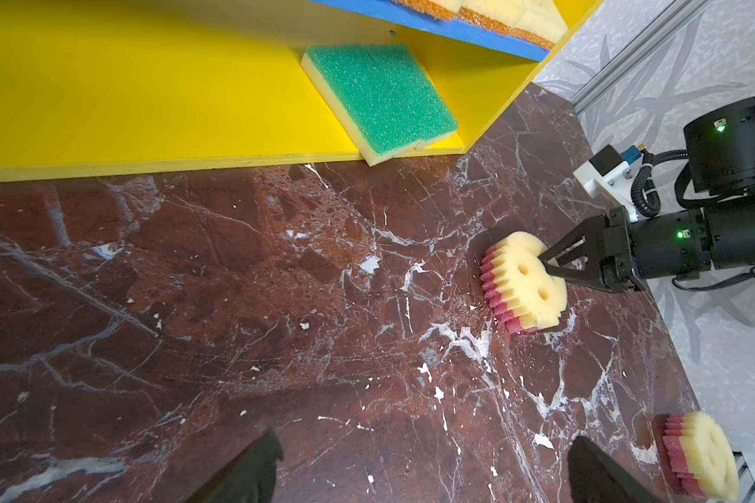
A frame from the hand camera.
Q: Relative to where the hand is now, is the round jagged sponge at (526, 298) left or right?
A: Right.
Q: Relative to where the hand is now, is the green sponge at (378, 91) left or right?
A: Left.
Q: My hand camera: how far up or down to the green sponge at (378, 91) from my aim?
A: Up 103 millimetres.
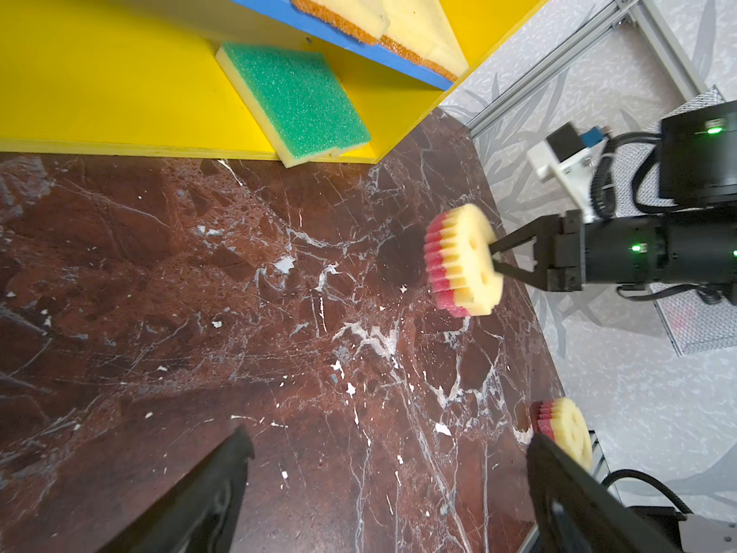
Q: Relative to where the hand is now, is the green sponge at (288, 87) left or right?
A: Left.
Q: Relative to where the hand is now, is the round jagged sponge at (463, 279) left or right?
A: Right.
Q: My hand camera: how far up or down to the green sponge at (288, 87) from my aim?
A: Up 107 millimetres.
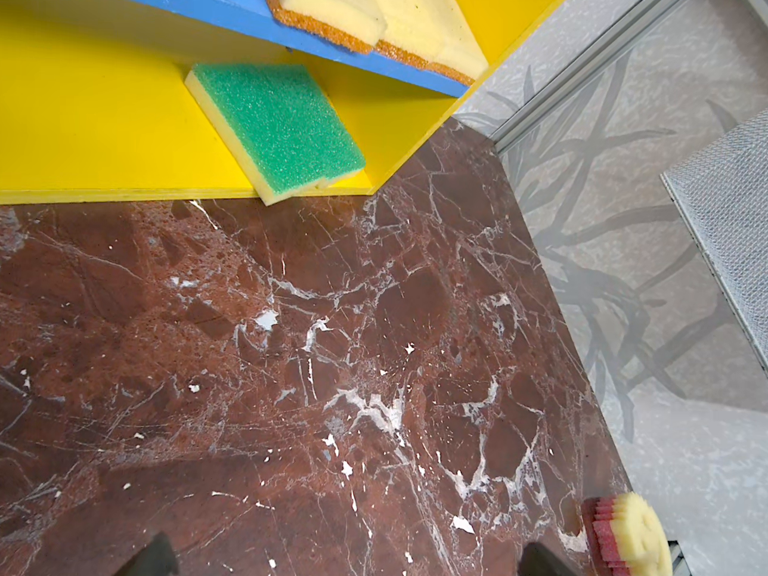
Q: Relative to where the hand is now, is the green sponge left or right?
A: Left.
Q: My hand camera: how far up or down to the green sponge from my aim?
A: Up 98 millimetres.
